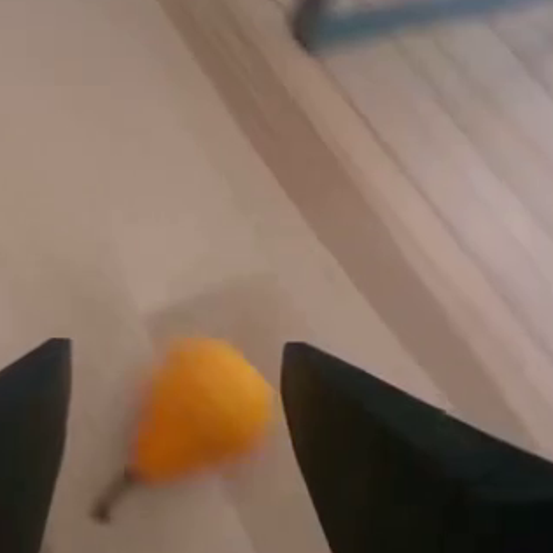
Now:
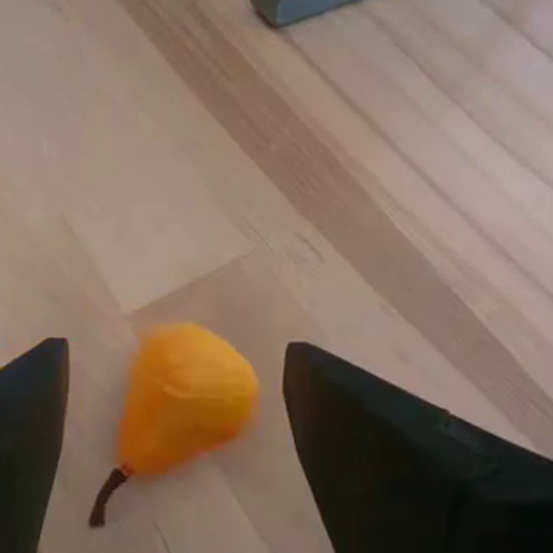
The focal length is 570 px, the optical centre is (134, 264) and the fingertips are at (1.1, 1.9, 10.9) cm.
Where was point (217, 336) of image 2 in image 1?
[229, 348]
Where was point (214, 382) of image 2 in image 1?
[224, 393]
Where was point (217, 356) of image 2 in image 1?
[229, 367]
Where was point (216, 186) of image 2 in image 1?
[237, 198]
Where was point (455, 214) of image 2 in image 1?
[459, 248]
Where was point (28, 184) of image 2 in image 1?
[58, 184]
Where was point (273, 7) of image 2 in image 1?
[310, 30]
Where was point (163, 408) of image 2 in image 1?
[173, 416]
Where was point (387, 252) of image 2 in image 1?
[392, 279]
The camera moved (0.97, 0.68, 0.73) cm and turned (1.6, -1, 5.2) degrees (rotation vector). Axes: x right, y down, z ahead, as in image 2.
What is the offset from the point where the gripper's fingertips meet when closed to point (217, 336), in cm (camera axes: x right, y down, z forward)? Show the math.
Same point in image 1: (229, 348)
Lens distortion: small
With the camera's turn undone = (229, 348) rotated by (-1.6, 1, -5.2) degrees = (248, 355)
Shift in x = 248 - 217 = 31 px
Pixels from centre = 248 - 134 = 114 px
Depth = (focal length × move right - pixels from centre × move ahead) / shift = (570 × 0.97 - 114 × 0.73) / 31 = (552.9 - 83.22) / 31 = 469.68 / 31 = 15.2 cm
Right of the camera = (x - centre x) × depth / focal length = (217 - 134) × 15.2 / 570 = 2.2 cm
Down from the camera = (y - centre y) × depth / focal length = (336 - 264) × 15.2 / 570 = 1.9 cm
Offset = (right, down, depth) - fingertips = (2.2, 1.9, 15.2) - (1.1, 1.9, 10.9) = (1.1, 0.0, 4.3) cm
Would closing now pinch that exact spot? no
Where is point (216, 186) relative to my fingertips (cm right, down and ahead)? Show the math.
Same point in image 1: (237, 198)
Lens distortion: small
With the camera's turn undone = (237, 198) rotated by (-1.6, 1, -5.2) degrees = (241, 204)
Shift in x = 241 - 216 = 25 px
Pixels from centre = 241 - 134 = 107 px
Depth = (focal length × move right - pixels from centre × move ahead) / shift = (570 × 0.97 - 107 × 0.73) / 25 = (552.9 - 78.11) / 25 = 474.79 / 25 = 19.0 cm
Right of the camera = (x - centre x) × depth / focal length = (216 - 134) × 19.0 / 570 = 2.7 cm
Down from the camera = (y - centre y) × depth / focal length = (186 - 264) × 19.0 / 570 = -2.6 cm
Offset = (right, down, depth) - fingertips = (2.7, -2.6, 19.0) - (1.1, 1.9, 10.9) = (1.6, -4.5, 8.1) cm
Would closing now pinch that exact spot? no
